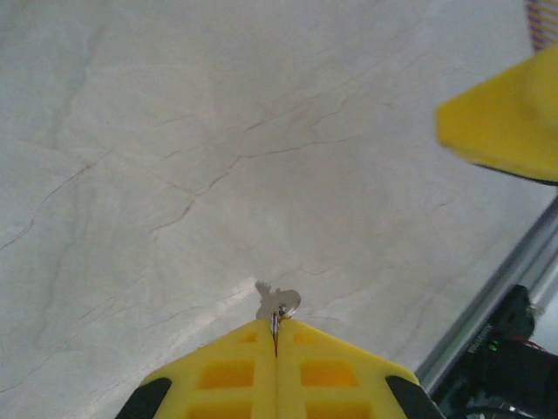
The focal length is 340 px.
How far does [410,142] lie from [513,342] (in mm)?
244

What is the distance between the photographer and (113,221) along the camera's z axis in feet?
0.572

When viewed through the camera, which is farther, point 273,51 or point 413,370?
point 413,370

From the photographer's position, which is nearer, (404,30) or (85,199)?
(85,199)

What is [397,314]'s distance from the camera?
29.4 cm

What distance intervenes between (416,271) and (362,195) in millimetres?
97

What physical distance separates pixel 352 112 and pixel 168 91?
13.6cm

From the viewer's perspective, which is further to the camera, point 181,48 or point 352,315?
point 352,315

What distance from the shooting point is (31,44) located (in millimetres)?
153

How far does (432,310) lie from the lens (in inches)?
12.61

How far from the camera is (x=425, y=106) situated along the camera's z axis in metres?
0.300

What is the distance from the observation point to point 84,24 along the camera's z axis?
163 mm

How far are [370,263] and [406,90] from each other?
147 mm

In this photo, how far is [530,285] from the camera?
0.426m

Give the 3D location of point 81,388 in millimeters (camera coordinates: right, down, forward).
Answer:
(-97, 89, 170)

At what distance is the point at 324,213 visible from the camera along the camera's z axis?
0.808 feet

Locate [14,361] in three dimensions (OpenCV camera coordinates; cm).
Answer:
(-11.9, 6.9, 15.6)

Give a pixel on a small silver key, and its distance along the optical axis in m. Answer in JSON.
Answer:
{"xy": [277, 303], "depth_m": 0.229}
